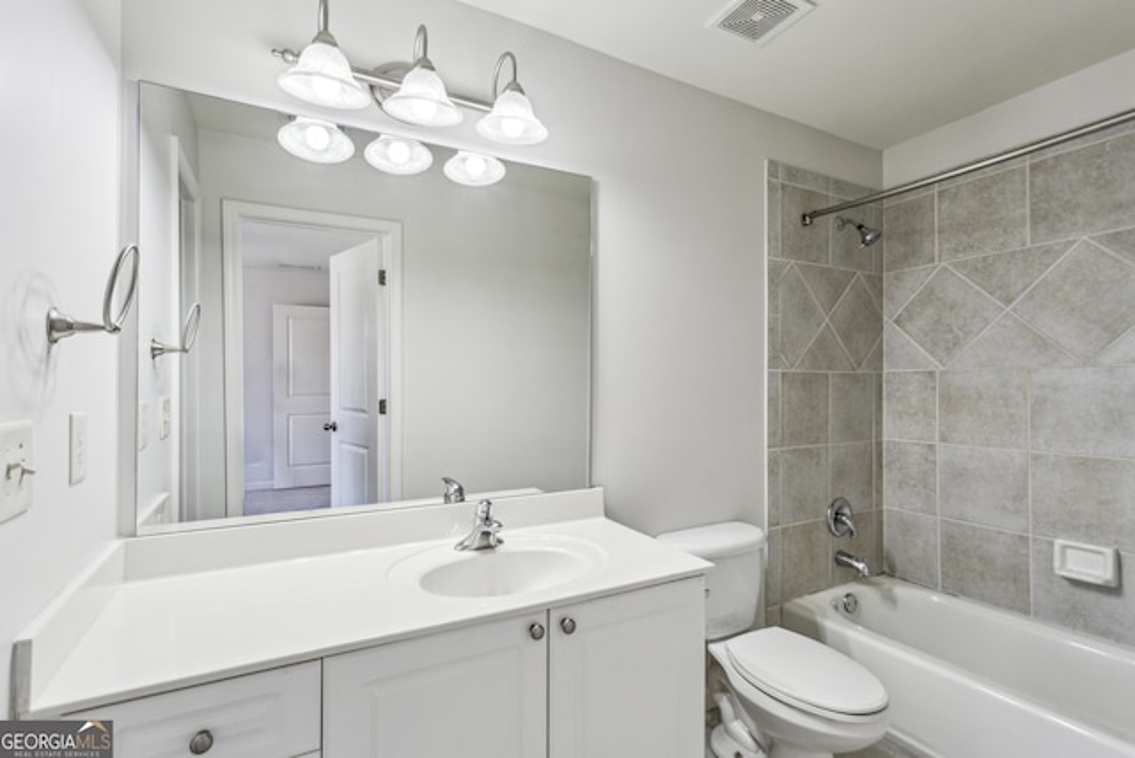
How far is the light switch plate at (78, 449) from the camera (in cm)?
92.1
